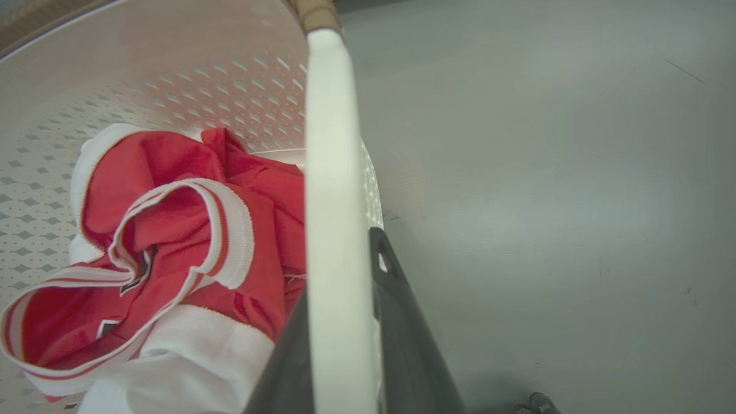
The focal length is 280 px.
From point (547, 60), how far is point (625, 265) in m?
0.254

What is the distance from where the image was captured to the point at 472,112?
0.325m

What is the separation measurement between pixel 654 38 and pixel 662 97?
0.245 ft

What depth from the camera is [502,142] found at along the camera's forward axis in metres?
0.322

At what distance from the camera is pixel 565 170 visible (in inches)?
12.20

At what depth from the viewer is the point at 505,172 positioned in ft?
1.033

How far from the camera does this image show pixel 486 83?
0.336 meters

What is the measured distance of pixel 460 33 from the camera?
35.5cm

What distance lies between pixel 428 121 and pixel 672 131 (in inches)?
10.57

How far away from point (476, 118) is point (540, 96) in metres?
0.082

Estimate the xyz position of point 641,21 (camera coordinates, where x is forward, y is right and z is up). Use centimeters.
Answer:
(31.7, 32.4, 24.8)

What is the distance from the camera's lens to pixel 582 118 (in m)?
0.322

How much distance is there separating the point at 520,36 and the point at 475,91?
0.108 meters

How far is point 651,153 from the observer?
30.0cm

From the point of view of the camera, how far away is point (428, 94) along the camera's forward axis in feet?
1.072

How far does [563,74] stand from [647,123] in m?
0.107

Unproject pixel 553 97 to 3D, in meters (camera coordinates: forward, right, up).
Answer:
(0.330, 0.218, 0.156)

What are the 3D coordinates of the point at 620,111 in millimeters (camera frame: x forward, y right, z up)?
(315, 288, 136)
